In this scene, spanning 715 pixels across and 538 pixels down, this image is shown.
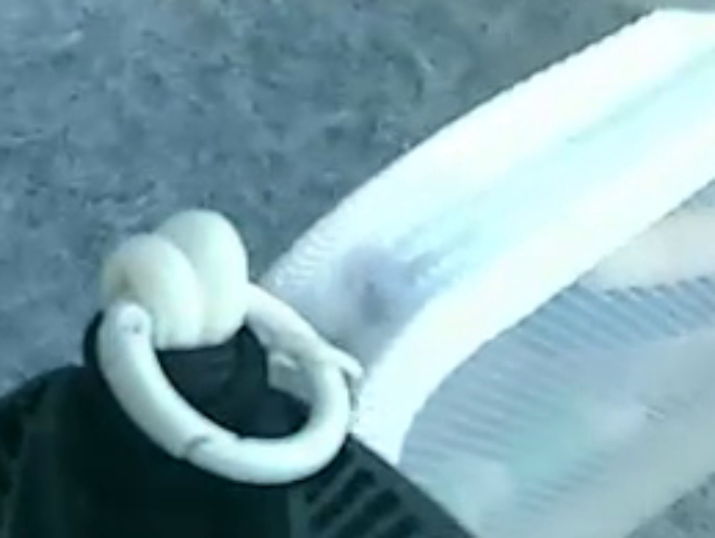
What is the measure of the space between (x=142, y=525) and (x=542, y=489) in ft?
0.507

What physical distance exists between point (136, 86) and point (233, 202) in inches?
1.30

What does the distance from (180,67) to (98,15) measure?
0.070ft

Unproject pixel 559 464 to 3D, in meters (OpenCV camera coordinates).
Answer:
(0.041, 0.039, 0.262)

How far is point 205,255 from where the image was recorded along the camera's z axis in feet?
0.387

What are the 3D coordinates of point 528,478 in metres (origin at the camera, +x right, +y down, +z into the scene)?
(0.034, 0.042, 0.258)

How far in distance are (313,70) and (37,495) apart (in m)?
0.184

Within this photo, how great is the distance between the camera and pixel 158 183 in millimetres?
254

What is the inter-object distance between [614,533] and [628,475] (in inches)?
0.51

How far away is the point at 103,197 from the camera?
248 mm

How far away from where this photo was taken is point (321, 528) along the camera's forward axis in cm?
10.5

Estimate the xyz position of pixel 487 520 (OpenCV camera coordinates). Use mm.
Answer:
(25, 49, 252)

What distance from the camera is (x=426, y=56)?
29.5 centimetres

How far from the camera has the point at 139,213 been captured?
0.817 ft

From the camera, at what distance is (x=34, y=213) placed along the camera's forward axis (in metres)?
0.240

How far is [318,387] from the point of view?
118 millimetres

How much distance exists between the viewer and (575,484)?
263 millimetres
